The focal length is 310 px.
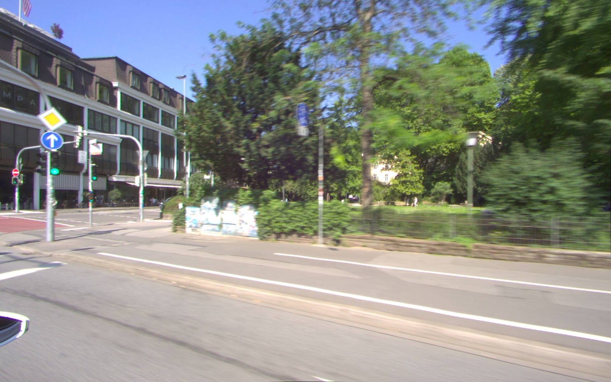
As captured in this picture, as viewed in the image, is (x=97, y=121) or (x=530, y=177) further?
(x=97, y=121)

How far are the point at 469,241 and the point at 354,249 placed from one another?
9.37ft

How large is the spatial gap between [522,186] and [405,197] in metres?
54.8

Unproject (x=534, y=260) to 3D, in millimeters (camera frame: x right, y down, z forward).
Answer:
(5001, 1337, 6847)

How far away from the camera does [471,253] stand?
7.48 metres

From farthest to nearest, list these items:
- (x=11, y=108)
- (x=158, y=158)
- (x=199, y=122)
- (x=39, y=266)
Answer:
(x=158, y=158) > (x=11, y=108) > (x=199, y=122) > (x=39, y=266)

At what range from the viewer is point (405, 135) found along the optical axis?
7519 mm

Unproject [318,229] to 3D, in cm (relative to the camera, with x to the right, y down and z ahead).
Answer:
(38, 95, 955)

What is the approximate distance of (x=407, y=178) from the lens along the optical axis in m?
57.6

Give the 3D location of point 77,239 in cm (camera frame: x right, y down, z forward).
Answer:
(-814, 145, 1112)

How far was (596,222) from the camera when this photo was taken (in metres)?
7.32

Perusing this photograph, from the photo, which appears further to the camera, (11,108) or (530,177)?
(11,108)

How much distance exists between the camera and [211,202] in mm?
12019

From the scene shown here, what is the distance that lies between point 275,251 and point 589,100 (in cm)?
811

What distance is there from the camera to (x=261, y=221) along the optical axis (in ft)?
35.0

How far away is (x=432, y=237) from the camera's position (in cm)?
822

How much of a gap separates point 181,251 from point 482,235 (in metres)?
7.89

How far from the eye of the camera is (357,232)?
916 centimetres

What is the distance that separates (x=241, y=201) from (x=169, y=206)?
44.4ft

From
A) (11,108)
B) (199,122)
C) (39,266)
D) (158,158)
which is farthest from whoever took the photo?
(158,158)

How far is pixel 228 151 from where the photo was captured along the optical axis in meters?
10.3

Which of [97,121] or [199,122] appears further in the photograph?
[97,121]

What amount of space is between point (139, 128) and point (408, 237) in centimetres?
4356
